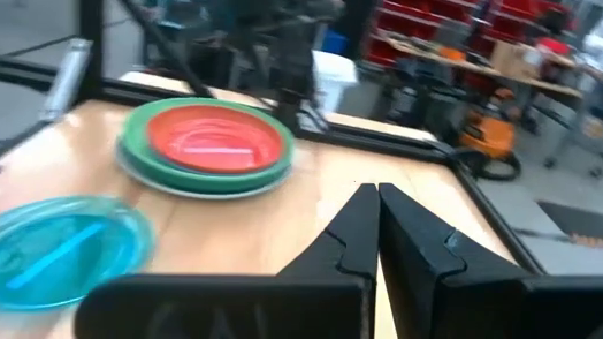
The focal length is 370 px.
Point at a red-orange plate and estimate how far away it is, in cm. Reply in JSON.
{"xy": [211, 137], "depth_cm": 55.1}
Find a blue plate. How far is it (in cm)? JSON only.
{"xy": [65, 242], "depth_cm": 36.7}
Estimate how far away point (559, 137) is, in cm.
393.0
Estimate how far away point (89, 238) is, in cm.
38.1
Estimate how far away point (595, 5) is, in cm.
409.3
